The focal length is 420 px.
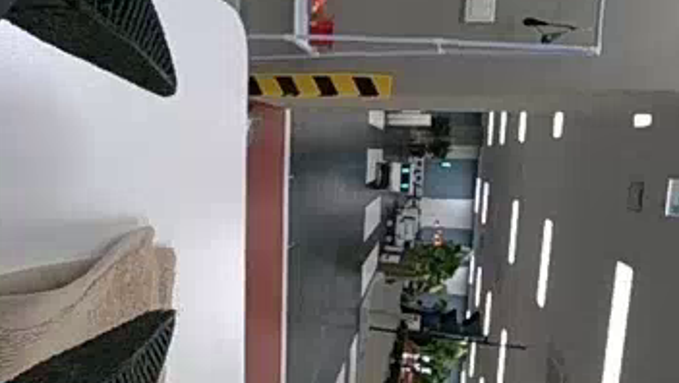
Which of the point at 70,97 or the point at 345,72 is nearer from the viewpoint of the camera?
the point at 70,97

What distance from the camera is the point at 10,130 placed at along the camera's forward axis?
219 mm

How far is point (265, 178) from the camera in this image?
8.909 ft

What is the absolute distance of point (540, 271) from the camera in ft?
19.958

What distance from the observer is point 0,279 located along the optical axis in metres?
0.216

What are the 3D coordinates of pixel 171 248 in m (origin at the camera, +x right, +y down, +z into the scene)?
(-0.131, 0.045, 0.325)

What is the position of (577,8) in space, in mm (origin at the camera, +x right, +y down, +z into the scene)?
(963, -740, 1692)

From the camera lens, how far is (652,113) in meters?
2.196

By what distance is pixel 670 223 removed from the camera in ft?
9.567

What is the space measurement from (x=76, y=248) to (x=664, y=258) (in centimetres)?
369.6

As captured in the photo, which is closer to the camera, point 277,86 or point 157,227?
point 157,227

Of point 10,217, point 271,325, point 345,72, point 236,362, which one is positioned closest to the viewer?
point 10,217

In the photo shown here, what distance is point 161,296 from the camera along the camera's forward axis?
12.20 inches

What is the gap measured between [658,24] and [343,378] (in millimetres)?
5120

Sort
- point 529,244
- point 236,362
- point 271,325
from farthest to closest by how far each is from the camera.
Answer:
point 529,244 → point 271,325 → point 236,362

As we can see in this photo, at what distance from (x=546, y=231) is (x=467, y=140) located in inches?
315.74

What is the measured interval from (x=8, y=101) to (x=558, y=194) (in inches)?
244.36

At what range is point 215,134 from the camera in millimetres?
407

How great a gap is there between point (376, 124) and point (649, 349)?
5142mm

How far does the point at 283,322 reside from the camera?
3.146 m

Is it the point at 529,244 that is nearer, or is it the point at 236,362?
the point at 236,362

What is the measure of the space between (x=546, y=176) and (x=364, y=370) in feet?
14.292

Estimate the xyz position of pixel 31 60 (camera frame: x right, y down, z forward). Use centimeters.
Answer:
(-16.5, -7.0, 22.6)
